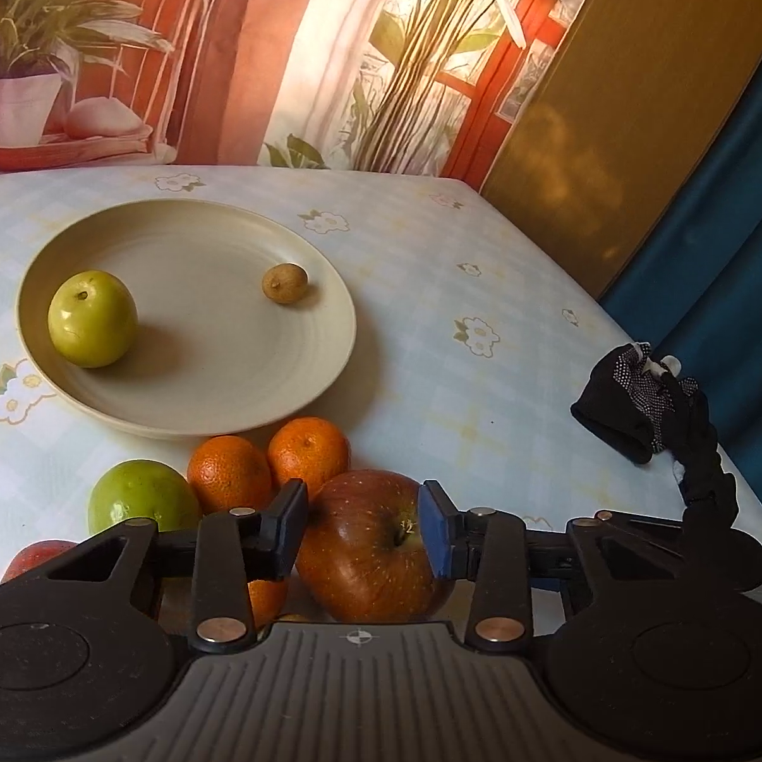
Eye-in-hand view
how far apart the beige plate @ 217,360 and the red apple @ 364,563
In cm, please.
I get 14.9 cm.
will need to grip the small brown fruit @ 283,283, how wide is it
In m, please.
Close to 0.028 m.
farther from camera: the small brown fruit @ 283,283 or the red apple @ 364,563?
The small brown fruit is the more distant one.
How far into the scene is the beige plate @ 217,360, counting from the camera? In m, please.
The camera is 0.249 m from the beige plate @ 217,360.
